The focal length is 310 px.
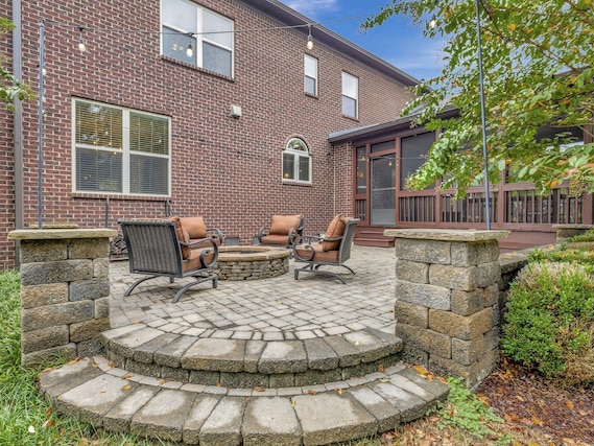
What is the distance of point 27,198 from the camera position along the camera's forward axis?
4.67 meters

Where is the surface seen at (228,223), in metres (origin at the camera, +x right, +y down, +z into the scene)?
(-1.56, 0.00, 6.98)

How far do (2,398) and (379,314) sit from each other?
2.73 meters

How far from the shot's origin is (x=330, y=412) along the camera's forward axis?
169cm

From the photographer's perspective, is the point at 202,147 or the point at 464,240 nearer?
the point at 464,240

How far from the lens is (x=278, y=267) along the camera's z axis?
464 centimetres

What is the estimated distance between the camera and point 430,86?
11.8ft

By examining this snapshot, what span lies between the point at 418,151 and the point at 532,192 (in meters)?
2.61

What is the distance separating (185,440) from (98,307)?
129 centimetres

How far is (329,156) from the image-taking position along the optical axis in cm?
931

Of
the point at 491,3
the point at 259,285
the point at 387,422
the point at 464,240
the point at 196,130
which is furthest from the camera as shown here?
the point at 196,130

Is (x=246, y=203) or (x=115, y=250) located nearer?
(x=115, y=250)

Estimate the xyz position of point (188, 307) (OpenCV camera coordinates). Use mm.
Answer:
(-1044, 809, 2953)

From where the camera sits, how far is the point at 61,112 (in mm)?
4968

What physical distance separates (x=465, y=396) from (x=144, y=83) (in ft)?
21.8

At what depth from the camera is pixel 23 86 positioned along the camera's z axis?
350 centimetres

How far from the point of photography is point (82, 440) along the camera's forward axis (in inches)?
61.8

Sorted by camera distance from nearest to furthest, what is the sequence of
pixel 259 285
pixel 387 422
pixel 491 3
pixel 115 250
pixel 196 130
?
pixel 387 422, pixel 491 3, pixel 259 285, pixel 115 250, pixel 196 130

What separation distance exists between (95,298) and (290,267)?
3.34 metres

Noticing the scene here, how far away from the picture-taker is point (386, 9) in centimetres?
288

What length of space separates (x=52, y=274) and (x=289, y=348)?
171cm

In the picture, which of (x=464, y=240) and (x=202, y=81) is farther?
(x=202, y=81)

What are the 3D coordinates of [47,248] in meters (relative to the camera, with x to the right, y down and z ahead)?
(-1.72, 0.17, 2.08)
